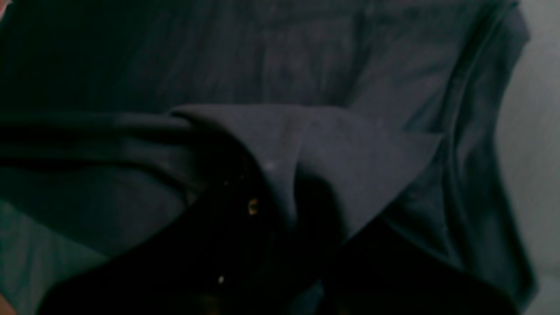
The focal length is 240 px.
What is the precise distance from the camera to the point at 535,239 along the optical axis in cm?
11.0

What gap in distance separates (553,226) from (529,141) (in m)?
0.044

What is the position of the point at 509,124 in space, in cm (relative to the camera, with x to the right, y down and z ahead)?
(11.9, -1.8, 12.3)

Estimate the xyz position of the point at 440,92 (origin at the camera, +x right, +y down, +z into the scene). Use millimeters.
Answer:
(86, -35, 128)

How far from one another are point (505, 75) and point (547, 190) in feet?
0.206

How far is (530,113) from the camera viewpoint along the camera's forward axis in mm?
128

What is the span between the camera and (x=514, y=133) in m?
0.123

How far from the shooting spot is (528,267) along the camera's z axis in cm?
10.8

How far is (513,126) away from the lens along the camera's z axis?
124mm

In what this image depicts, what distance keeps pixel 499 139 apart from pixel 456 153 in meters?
0.025

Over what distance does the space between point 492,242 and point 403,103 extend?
7.9cm

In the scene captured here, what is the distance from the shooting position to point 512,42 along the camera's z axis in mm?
125

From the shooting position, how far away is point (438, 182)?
118 mm

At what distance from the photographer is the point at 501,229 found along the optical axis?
113 mm

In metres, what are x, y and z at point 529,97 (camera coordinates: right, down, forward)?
(0.136, -0.033, 0.129)

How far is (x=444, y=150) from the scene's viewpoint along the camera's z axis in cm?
12.0

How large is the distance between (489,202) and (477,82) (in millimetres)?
62
